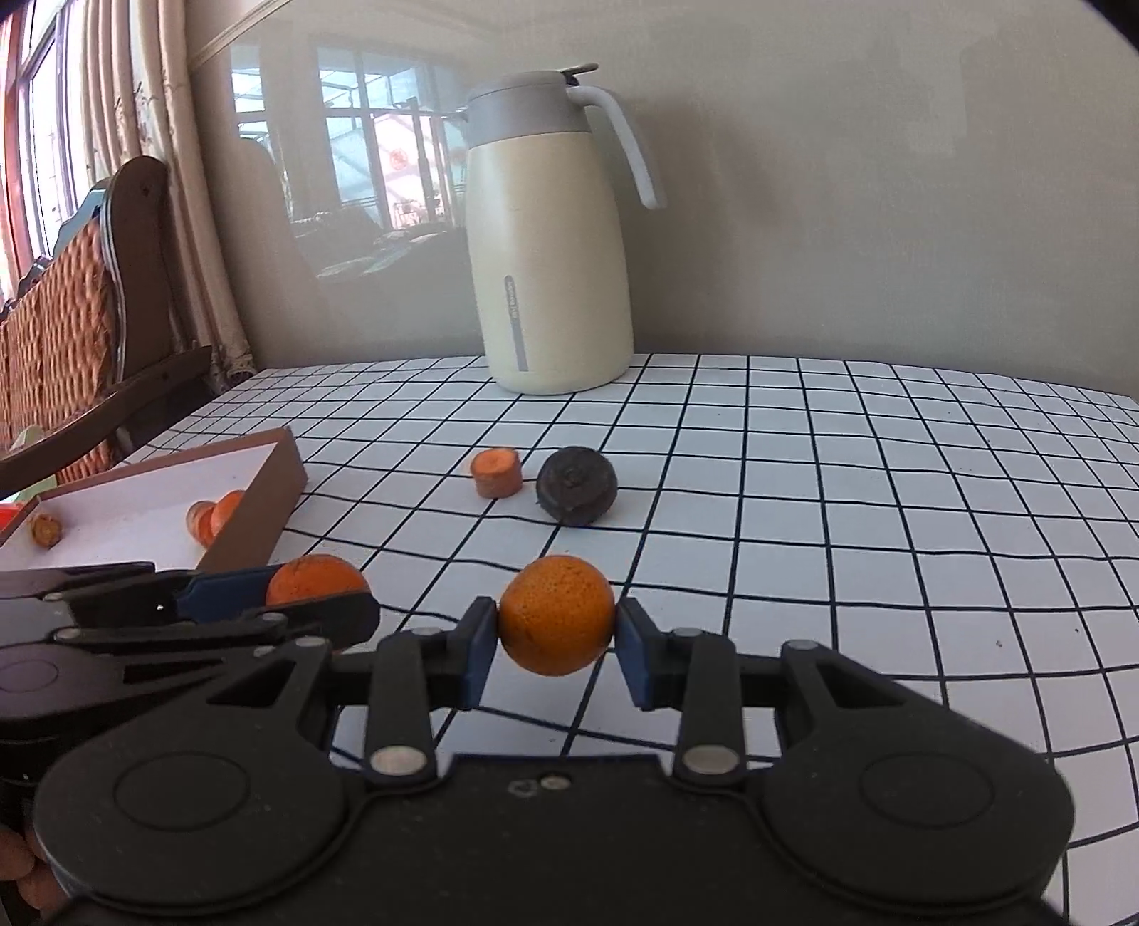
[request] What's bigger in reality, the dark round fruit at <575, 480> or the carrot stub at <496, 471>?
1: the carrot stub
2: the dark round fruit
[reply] 2: the dark round fruit
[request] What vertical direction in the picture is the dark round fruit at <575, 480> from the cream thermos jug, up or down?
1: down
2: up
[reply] 1: down
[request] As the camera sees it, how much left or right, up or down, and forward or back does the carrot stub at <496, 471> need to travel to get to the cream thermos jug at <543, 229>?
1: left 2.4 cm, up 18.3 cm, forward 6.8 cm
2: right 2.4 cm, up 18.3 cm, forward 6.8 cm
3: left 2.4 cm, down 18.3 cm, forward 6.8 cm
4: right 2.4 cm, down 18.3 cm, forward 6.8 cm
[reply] 2: right 2.4 cm, up 18.3 cm, forward 6.8 cm
